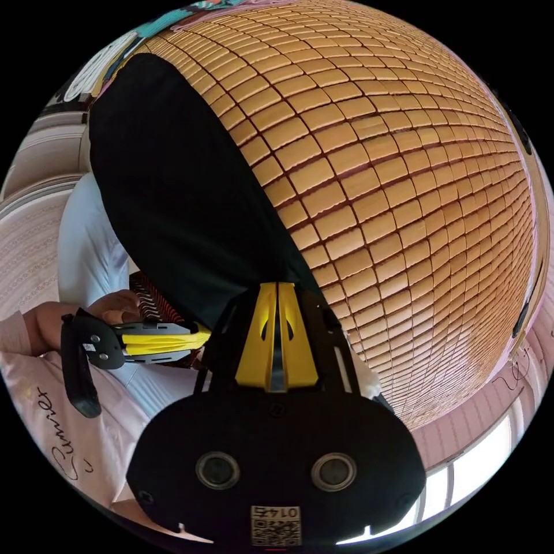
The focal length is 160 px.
Operator: Could you estimate how far pixel column 296, row 173 is from the camera? Use a full sentence.
Robot: The estimated depth of pixel column 296, row 173 from the camera is 5.7 inches.
Operator: How far does pixel column 177, row 206 lie from the point of view of this shot? Use a full sentence.
Robot: Pixel column 177, row 206 is at a depth of 6.1 inches.
Operator: Determine whether pixel column 270, row 406 is positioned farther from the camera than pixel column 350, row 193.
Robot: no
Operator: How far is pixel column 371, row 167 from me, looking through this camera? Use a full sentence.
Robot: The picture puts pixel column 371, row 167 at a depth of 5.2 inches.
Operator: what is distance of pixel column 339, row 158 to the camera
Use a full sentence.
Robot: The z-distance from the camera to pixel column 339, row 158 is 5.3 inches.
Operator: How far back from the lens is pixel column 197, row 195? Use a full sentence.
Robot: From the lens, pixel column 197, row 195 is about 5.9 inches away.
Operator: Kindly provide the distance between pixel column 339, row 158 and pixel column 177, row 206. Use a full sentence.
Robot: The vector from pixel column 339, row 158 to pixel column 177, row 206 has a length of 7.4 inches.
